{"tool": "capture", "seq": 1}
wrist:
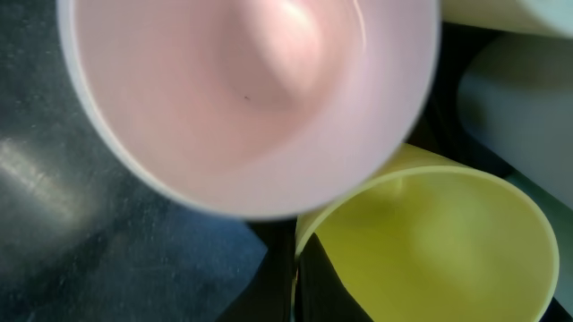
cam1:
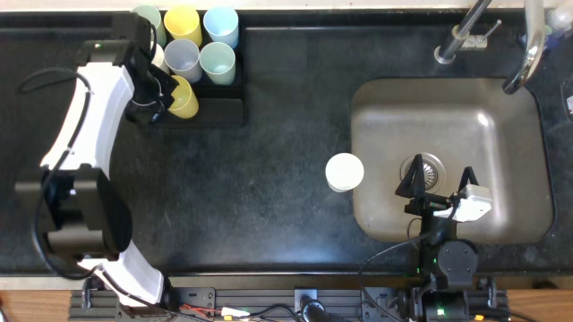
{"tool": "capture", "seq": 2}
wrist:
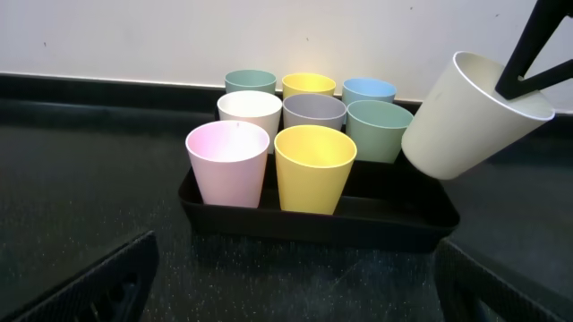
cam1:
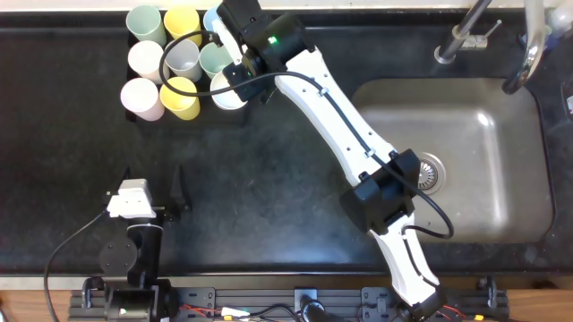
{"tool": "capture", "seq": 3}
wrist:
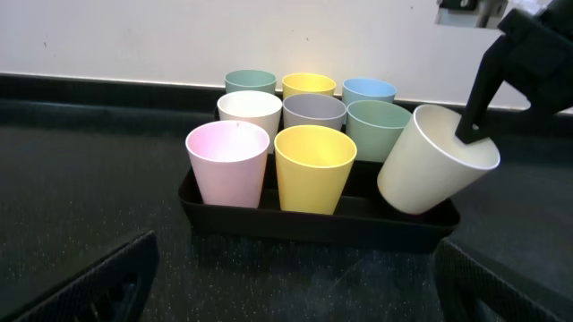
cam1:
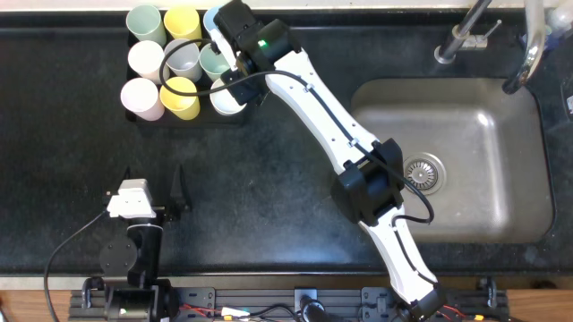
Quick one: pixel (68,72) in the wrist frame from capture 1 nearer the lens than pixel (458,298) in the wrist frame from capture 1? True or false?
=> False
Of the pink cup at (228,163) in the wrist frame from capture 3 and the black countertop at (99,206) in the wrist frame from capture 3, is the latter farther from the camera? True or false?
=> True
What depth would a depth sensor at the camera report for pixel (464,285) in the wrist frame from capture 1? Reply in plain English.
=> Pixel (464,285) in the wrist frame from capture 1 sits about 4.5 in away.
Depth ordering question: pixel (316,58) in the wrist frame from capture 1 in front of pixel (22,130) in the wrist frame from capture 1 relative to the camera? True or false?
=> True
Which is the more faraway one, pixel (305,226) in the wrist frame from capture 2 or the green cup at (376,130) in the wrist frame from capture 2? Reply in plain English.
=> Probably the green cup at (376,130) in the wrist frame from capture 2.
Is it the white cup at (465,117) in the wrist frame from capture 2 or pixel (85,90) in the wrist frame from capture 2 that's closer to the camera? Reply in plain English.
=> Pretty sure it's the white cup at (465,117) in the wrist frame from capture 2.
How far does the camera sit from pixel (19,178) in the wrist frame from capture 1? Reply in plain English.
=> It's 6.2 in away.
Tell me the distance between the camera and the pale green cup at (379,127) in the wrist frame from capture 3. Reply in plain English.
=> Roughly 12.2 in.
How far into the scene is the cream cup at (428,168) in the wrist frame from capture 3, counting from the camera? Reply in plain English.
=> I'd estimate 9.3 in.
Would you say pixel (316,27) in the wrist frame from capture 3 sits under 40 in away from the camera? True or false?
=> True
